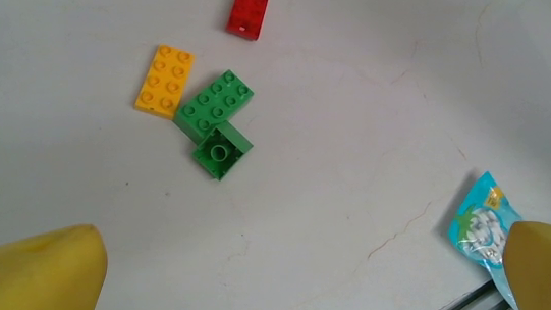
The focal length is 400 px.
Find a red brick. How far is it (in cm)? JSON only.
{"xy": [249, 10], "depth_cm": 39.1}
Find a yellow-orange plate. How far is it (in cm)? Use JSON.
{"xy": [164, 82], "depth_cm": 33.2}
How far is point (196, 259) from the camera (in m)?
0.29
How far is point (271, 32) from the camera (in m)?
0.41
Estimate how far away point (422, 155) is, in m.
0.42
